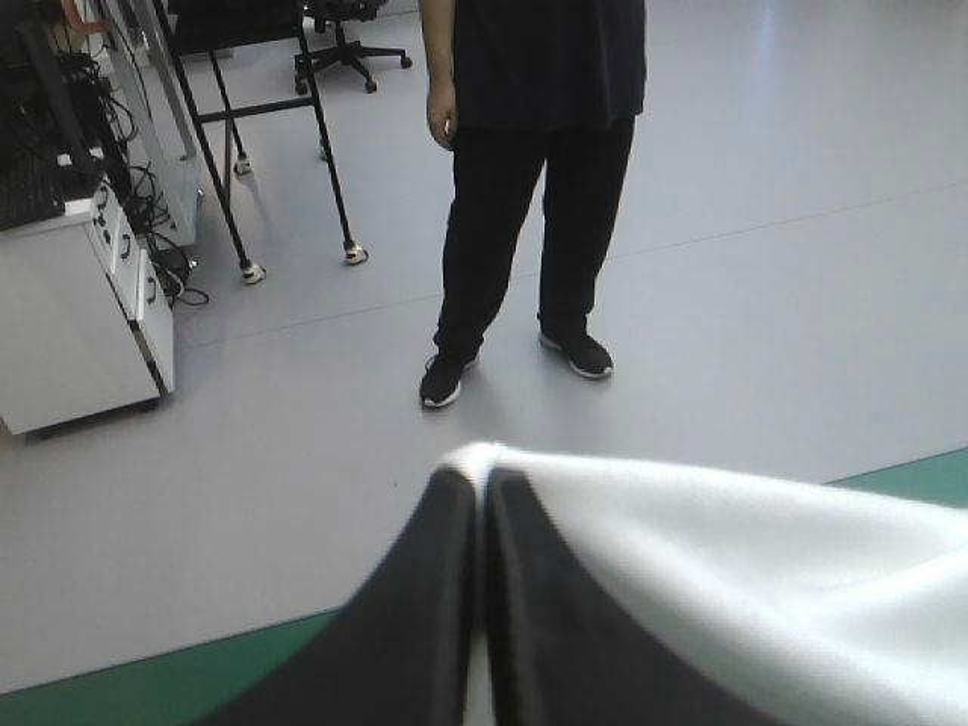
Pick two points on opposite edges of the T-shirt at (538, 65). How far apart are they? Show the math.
Real size ≈ 38.1 cm
Endpoints: (456, 65), (645, 65)
Apparent size = 645 - 456 = 189 px
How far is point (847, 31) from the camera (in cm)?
396.1
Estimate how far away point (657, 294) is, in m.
2.239
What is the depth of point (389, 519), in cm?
166.3
